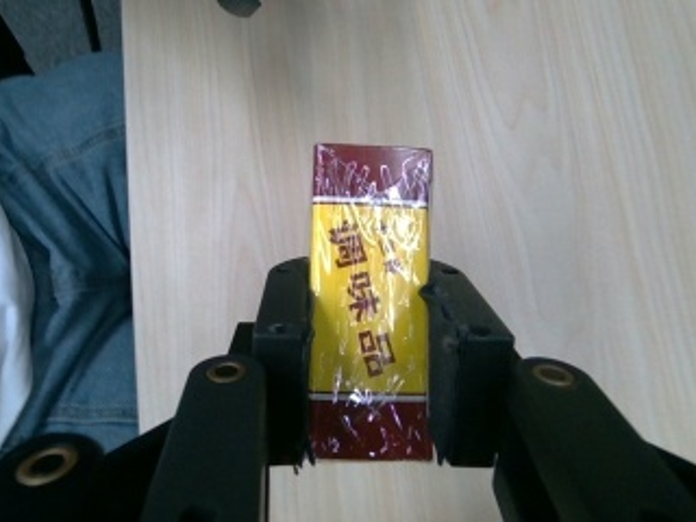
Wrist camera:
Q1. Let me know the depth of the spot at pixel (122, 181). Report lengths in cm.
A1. About 39.3cm.

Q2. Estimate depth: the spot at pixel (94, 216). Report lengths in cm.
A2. About 39.6cm.

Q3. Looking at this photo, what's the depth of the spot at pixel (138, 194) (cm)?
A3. About 28.1cm.

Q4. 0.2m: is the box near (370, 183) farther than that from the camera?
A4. No.

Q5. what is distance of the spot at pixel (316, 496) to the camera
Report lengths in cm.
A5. About 25.1cm.

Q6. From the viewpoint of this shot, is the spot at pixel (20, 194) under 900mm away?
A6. Yes.

